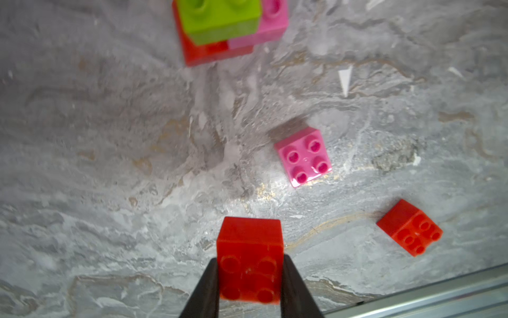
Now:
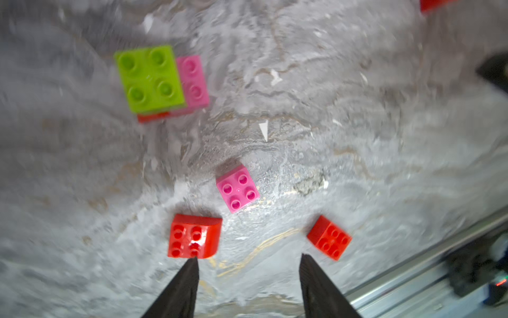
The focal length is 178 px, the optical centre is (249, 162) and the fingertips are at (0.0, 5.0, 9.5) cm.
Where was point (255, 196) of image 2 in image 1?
[327, 169]
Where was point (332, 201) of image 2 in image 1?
[420, 182]
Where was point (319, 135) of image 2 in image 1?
[423, 90]
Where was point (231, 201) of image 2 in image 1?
[296, 172]
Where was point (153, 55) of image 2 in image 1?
out of view
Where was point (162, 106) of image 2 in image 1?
[227, 22]
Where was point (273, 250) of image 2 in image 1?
[332, 233]
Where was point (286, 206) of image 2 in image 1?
[358, 184]
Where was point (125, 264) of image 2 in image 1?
[171, 229]
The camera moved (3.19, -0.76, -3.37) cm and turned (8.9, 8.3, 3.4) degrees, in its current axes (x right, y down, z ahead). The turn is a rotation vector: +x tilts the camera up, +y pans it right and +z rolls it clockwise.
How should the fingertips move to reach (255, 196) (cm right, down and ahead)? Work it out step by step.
In image 1: (327, 169)
Lens distortion: small
Corrected for the turn = (327, 169) rotated by (-8.9, -8.3, -3.4) degrees = (300, 192)
Disparity in x = 300 − 255 = 45 px
Pixels from centre = 300 − 249 = 51 px
Depth = (focal length × move right − pixels from centre × move ahead) ÷ disparity = (178 × 3.19 − 51 × (-3.37)) ÷ 45 = (567.82 − (-171.87)) ÷ 45 = 739.69 ÷ 45 = 16.4 cm
Right of the camera ≈ 0.5 cm
Down from the camera ≈ 2.9 cm
Offset = (right, down, depth) − fingertips = (0.5, 2.9, 16.4) − (0.0, 5.0, 9.5) = (0.5, -2.1, 6.9) cm
Between the fingers? no
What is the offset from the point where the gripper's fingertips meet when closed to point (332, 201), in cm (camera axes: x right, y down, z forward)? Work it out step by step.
In image 1: (420, 182)
Lens distortion: small
Corrected for the turn = (420, 182) rotated by (-8.9, -8.3, -3.4) degrees = (381, 198)
Disparity in x = 381 − 332 = 49 px
Pixels from centre = 381 − 249 = 132 px
Depth = (focal length × move right − pixels from centre × move ahead) ÷ disparity = (178 × 3.19 − 132 × (-3.37)) ÷ 49 = (567.82 − (-444.84)) ÷ 49 = 1012.66 ÷ 49 = 20.7 cm
Right of the camera ≈ 9.6 cm
Down from the camera ≈ 4.1 cm
Offset = (right, down, depth) − fingertips = (9.6, 4.1, 20.7) − (0.0, 5.0, 9.5) = (9.6, -0.9, 11.2) cm
Between the fingers? no
